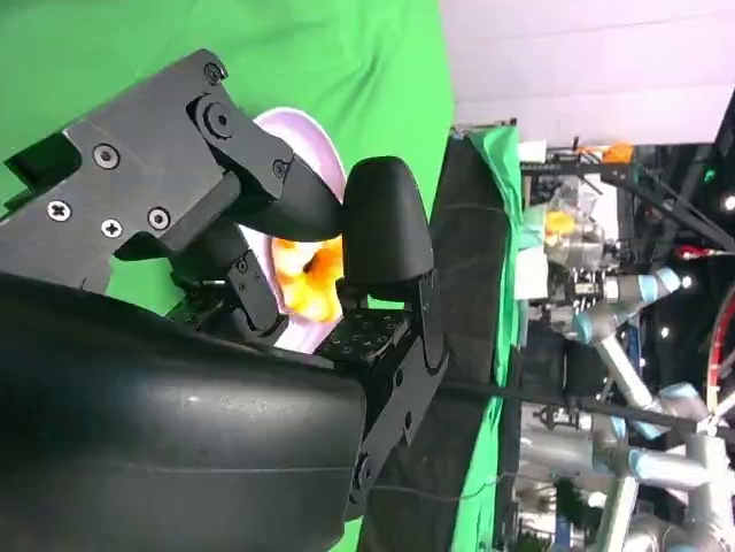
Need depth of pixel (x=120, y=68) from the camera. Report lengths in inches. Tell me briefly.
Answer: The camera is separated from pixel (x=120, y=68) by 8.3 in.
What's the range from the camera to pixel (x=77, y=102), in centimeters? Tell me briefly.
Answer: Measured from the camera, pixel (x=77, y=102) is 19.5 cm away.
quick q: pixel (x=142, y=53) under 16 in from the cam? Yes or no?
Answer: yes
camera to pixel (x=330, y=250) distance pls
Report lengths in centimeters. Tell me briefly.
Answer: Pixel (x=330, y=250) sits 38.1 cm from the camera.
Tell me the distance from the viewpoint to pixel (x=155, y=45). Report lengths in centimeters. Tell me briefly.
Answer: In this image, the depth of pixel (x=155, y=45) is roughly 22.7 cm.
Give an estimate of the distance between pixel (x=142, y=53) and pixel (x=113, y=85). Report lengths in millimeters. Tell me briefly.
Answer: From pixel (x=142, y=53) to pixel (x=113, y=85) it is 26 mm.
